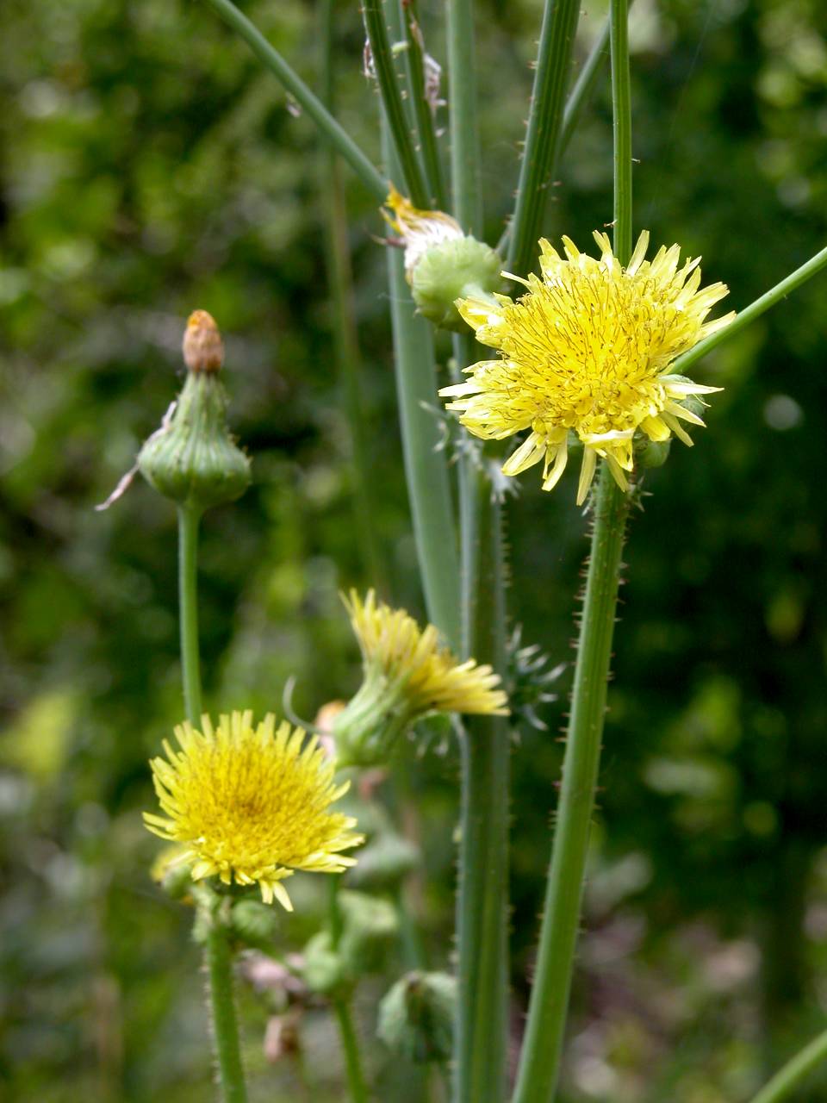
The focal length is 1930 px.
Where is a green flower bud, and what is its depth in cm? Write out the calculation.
Position in the image: (197, 432)
Endpoints: (193, 504), (202, 310)
Span in pixels = sqrt((202 - 193)**2 + (504 - 310)**2) = 194 px
Physical span ~ 1.8 cm
Depth = focal length * physical span / span in pixels = 1930 * 1.8 / 194 = 17.9 cm
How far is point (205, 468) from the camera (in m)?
0.17
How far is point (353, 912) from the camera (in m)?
0.20
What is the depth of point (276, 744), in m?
0.16
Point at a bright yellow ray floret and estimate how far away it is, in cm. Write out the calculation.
Position in the image: (587, 358)
Endpoints: (475, 433), (723, 283)
Span in pixels = sqrt((723 - 475)**2 + (433 - 283)**2) = 290 px
Physical span ~ 2.2 cm
Depth = focal length * physical span / span in pixels = 1930 * 2.2 / 290 = 14.6 cm
